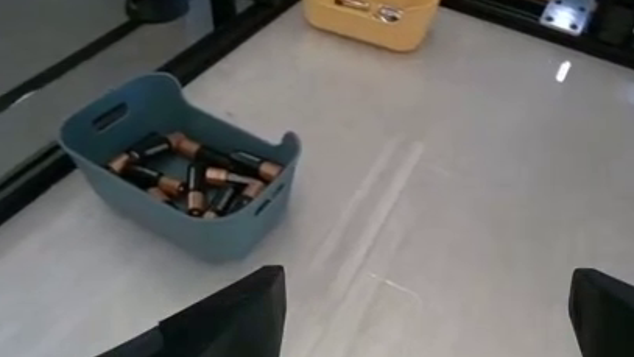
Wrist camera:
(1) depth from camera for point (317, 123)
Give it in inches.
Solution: Estimated at 18.9 inches.
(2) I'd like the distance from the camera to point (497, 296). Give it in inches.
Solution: About 13.8 inches from the camera.
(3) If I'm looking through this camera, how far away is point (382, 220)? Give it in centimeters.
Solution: About 39.8 centimeters from the camera.
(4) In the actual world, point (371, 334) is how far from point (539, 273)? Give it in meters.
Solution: I get 0.141 meters.
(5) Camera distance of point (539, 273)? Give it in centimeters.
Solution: Looks like 36.6 centimeters.
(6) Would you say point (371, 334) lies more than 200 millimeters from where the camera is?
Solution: yes
